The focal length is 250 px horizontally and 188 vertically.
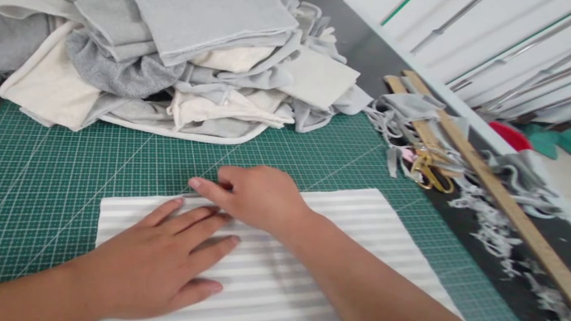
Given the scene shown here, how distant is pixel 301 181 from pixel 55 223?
316mm

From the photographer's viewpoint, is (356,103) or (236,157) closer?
(236,157)

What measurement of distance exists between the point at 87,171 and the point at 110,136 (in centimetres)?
7.3

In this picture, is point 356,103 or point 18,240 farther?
point 356,103

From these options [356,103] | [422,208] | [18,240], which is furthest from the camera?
[356,103]

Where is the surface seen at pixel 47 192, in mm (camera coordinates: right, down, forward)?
(-254, 51, 215)

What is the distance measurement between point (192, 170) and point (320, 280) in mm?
200

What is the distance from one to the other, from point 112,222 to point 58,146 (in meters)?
0.148

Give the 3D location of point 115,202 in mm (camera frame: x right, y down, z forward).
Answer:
(-183, 65, 246)

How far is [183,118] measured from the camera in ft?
1.093

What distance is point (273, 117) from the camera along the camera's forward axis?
0.399 m

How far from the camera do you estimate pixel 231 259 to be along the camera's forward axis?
275 millimetres

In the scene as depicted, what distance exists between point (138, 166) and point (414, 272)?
0.371 metres

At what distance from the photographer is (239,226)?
0.308 meters

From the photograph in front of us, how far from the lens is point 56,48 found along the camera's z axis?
22.7 cm

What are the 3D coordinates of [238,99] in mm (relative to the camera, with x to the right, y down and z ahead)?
(-64, -117, 367)

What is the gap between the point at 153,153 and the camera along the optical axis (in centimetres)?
30.5

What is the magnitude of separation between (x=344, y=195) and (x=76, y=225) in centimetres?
34.7

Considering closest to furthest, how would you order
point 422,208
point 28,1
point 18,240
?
point 18,240 → point 28,1 → point 422,208

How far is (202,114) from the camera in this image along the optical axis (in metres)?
0.345

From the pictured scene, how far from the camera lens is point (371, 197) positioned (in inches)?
17.15

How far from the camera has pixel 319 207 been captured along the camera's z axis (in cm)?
38.6
